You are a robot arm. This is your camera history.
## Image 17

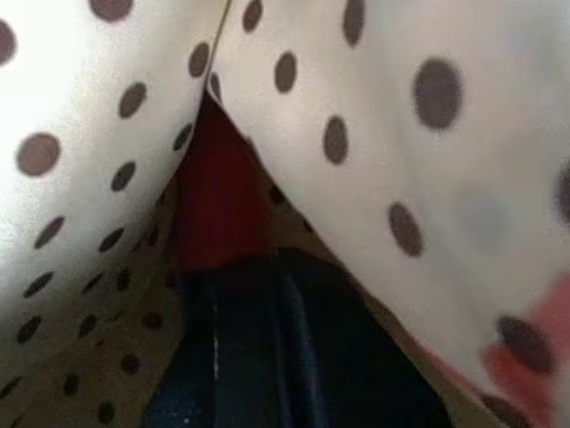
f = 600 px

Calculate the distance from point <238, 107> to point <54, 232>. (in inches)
approximately 1.0 inches
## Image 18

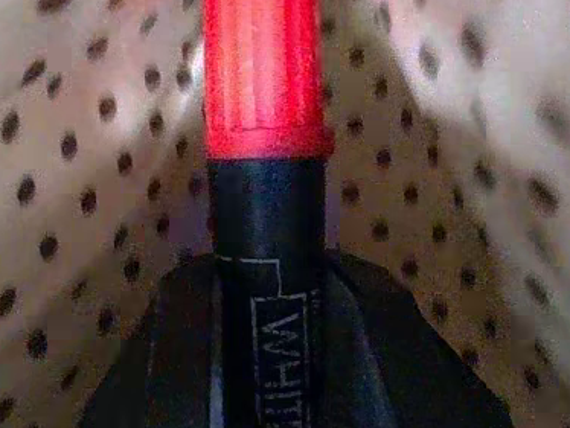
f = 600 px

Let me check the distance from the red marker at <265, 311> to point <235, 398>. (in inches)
approximately 0.5 inches
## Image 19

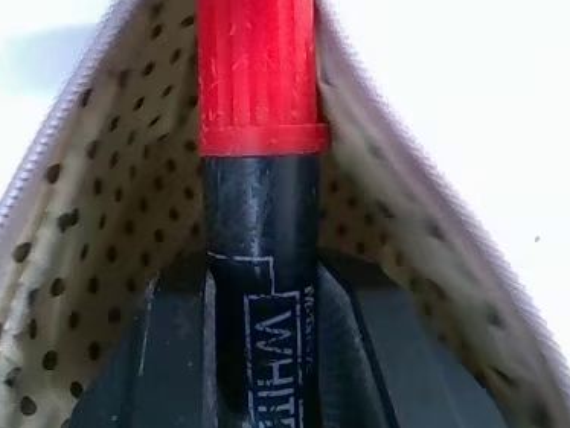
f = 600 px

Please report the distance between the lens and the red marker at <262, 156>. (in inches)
approximately 3.4 inches
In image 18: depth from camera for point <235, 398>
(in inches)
approximately 3.4 inches
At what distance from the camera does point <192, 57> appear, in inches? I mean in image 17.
approximately 2.8 inches
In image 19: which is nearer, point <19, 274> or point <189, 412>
point <189, 412>
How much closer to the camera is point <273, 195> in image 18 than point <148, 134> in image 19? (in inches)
1.4 inches
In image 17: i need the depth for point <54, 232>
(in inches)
approximately 2.6 inches
